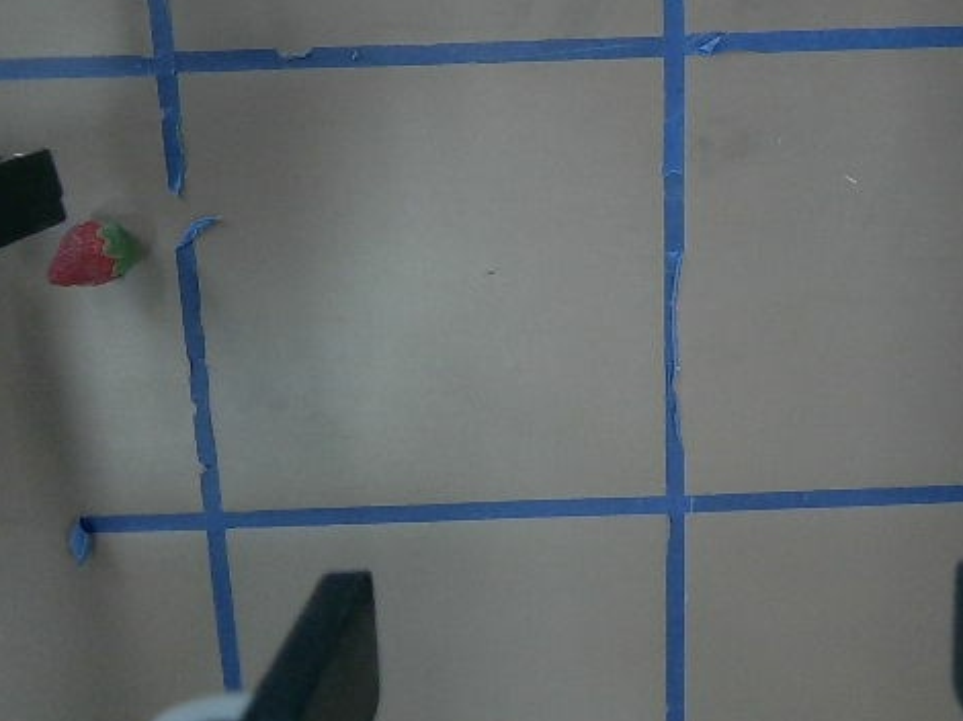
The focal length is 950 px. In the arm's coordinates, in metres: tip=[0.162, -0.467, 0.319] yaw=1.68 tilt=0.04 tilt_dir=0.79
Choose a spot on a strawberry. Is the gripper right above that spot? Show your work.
Strawberry: at (95, 252)
Going straight down, the gripper lands at: (603, 276)
Error right in the picture ≈ -0.239 m
Error up in the picture ≈ 0.023 m
Picture right, in the arm's axes = (cos(yaw), sin(yaw)) = (cos(1.68), sin(1.68)) = (-0.109, 0.994)
Picture up, in the arm's axes = (-sin(yaw), cos(yaw)) = (-0.994, -0.109)
Move = error right × picture right + error up × picture up = -0.239 × (-0.109, 0.994) + 0.023 × (-0.994, -0.109) = (0.003, -0.240) m
New position = tip + move = (0.162, -0.467) + (0.003, -0.240) = (0.165, -0.707) m
Length of the move = √(0.003² + (-0.240)²) = 0.240 m
Lined up (within 0.02 m)? 0.240 ≥ 0.02, so no
